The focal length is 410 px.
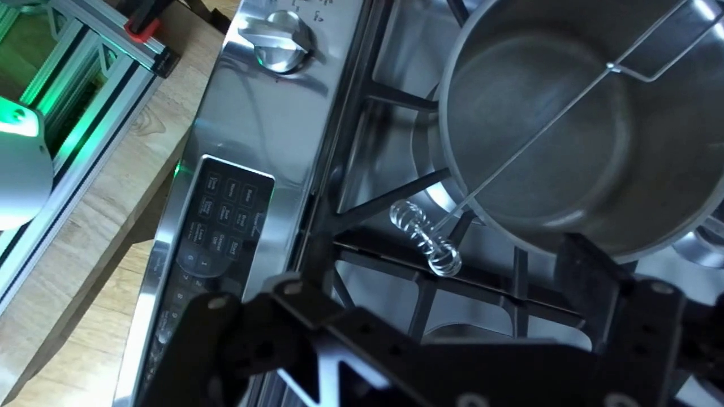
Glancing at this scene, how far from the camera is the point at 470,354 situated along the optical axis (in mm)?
93

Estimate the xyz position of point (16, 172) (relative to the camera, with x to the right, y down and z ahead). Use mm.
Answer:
(-409, -39, 487)

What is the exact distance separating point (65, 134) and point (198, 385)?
622 mm

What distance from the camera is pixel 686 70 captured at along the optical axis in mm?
260

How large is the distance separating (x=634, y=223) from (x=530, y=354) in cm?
22.4

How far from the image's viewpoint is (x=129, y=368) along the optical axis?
408 millimetres

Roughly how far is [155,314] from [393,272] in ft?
0.774

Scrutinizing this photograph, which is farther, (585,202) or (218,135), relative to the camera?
(218,135)

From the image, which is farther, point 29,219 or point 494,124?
point 29,219

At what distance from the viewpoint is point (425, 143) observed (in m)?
0.391

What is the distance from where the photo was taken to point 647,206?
274 millimetres

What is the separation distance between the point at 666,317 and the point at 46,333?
71.9cm

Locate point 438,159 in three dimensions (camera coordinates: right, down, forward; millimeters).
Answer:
(60, -38, 345)

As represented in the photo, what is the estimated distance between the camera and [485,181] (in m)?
0.310

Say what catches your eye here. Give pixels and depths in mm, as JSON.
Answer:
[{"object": "steel pot", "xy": [543, 170], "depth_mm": 336}]

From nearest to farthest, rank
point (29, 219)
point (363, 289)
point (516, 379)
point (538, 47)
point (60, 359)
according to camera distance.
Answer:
point (516, 379) < point (538, 47) < point (363, 289) < point (29, 219) < point (60, 359)

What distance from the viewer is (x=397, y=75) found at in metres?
0.381

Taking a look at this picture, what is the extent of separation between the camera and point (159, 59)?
53.0cm
